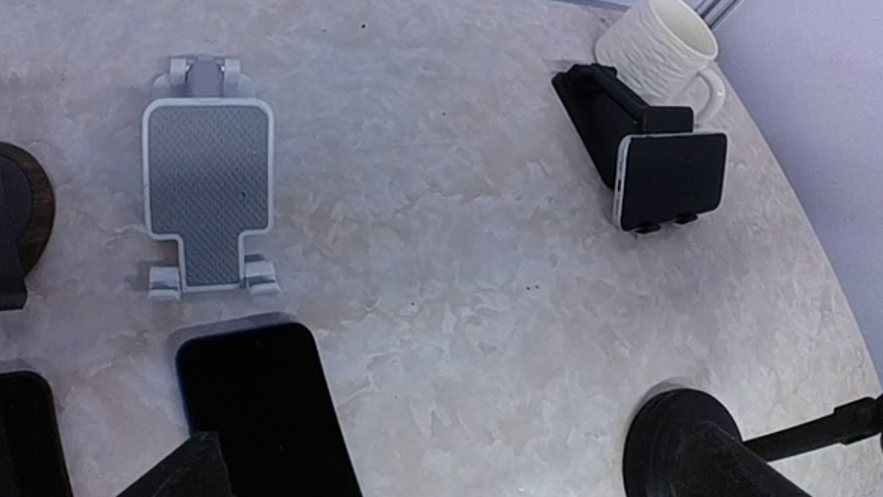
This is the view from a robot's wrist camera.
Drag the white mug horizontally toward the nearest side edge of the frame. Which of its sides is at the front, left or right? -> Right.
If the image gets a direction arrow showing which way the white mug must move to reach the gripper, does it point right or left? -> Left.
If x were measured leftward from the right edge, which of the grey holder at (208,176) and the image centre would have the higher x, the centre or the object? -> The object.
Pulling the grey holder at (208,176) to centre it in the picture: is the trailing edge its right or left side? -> Left.
